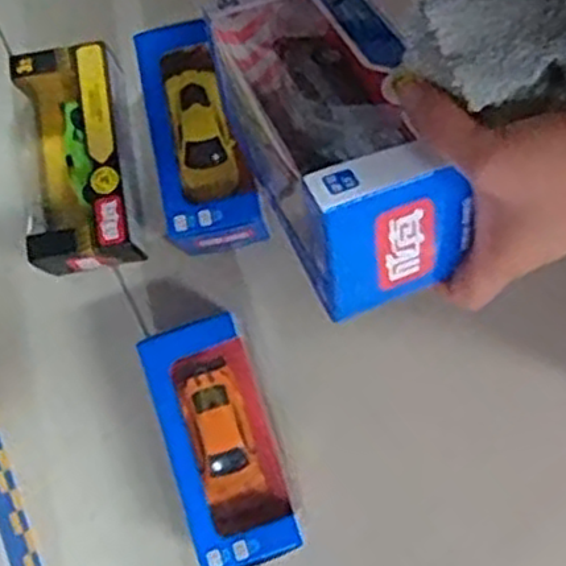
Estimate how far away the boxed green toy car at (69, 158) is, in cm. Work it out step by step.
Edges: (50, 48), (89, 270)
True size ≈ 17.9 cm
Apparent size = √((89 − 50)² + (270 − 48)²) = 225 px
Focal length ≈ 880 px
Distance = focal length × true size ÷ apparent size = 880 × 17.9 ÷ 225 = 70.0 cm
